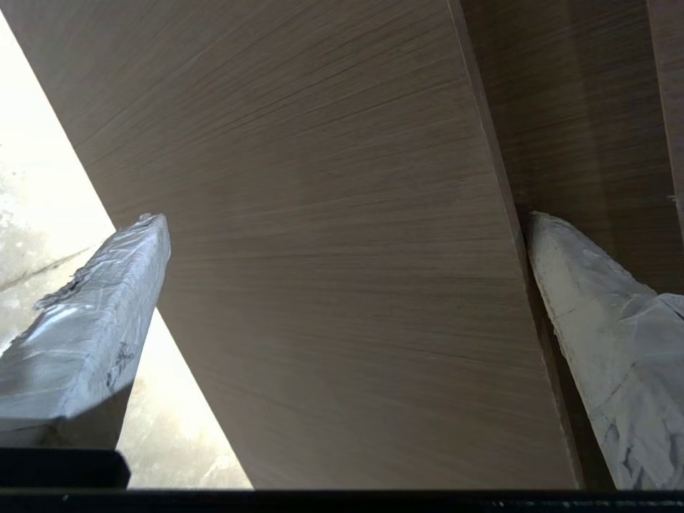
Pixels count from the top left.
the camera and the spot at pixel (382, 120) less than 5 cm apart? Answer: No
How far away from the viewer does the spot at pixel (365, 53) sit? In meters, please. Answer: 0.12 m
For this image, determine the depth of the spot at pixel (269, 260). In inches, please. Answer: 7 in
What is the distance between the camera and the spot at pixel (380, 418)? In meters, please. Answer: 0.19 m
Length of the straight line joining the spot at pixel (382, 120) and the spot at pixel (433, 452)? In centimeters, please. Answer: 12 cm
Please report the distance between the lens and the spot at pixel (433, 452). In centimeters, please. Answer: 17 cm
